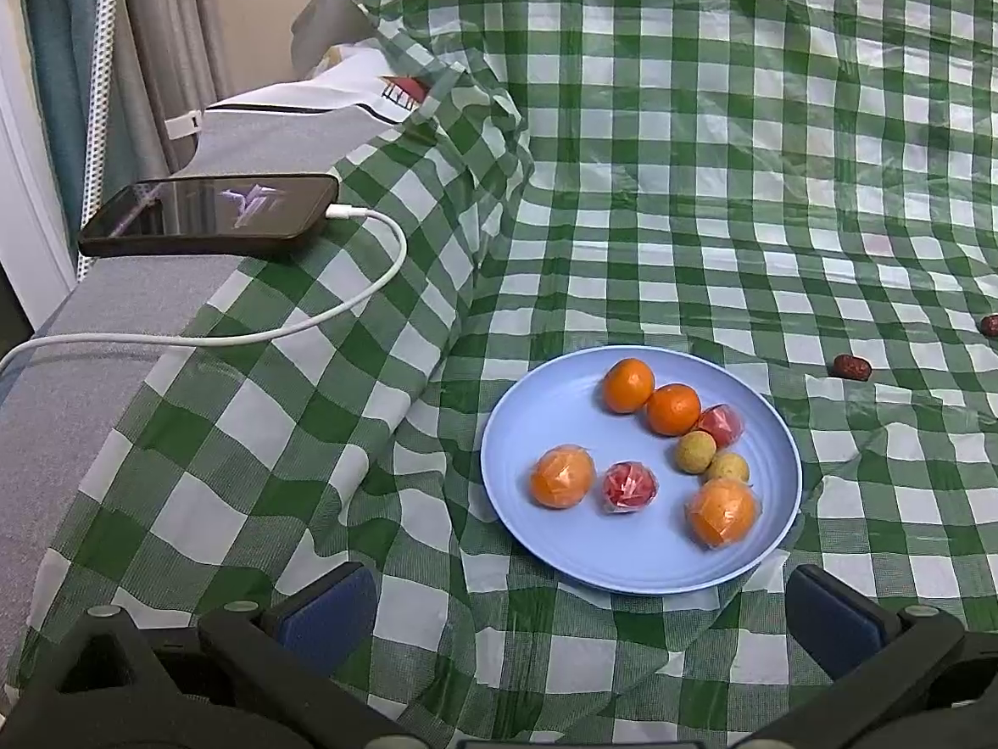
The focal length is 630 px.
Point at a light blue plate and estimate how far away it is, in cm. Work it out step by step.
Location: (570, 554)
Endpoints: (480, 461), (803, 479)
Apparent size = √((803 - 480)² + (479 - 461)²) = 324 px
True size ≈ 19.8 cm
Depth = focal length × true size / apparent size = 630 × 19.8 / 324 = 38.5 cm
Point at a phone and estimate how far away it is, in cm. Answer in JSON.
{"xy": [209, 214], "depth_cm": 30.1}
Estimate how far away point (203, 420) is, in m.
0.232
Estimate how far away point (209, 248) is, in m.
0.288
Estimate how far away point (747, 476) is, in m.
0.384
